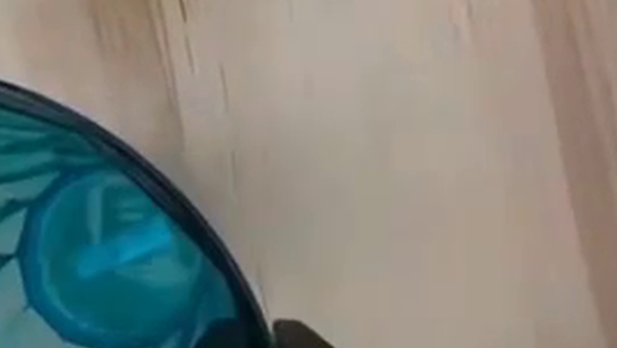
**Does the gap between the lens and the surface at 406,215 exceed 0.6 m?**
No.

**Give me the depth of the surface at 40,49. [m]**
Approx. 0.24 m.

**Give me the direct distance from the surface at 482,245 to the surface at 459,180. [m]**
Approx. 0.02 m.

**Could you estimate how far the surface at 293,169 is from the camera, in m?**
Approx. 0.24 m.

